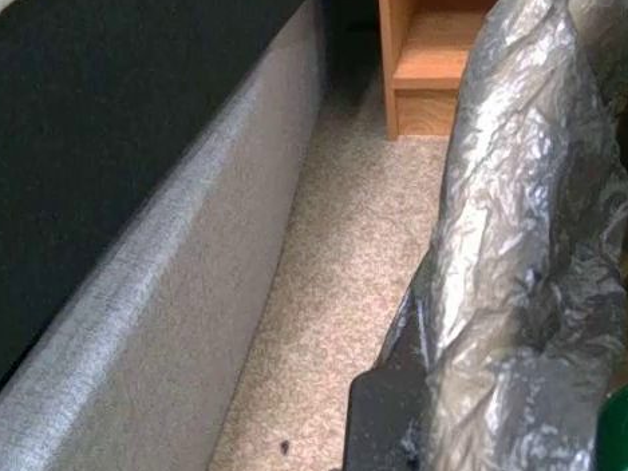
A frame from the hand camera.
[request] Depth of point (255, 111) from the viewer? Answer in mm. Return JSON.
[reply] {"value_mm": 588}
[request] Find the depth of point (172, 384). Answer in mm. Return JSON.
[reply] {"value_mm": 458}
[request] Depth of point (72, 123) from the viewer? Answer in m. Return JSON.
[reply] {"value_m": 0.399}
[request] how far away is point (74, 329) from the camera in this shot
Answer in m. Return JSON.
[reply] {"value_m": 0.397}
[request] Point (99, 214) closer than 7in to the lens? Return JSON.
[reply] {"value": false}
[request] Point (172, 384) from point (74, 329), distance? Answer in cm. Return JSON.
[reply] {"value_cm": 8.2}
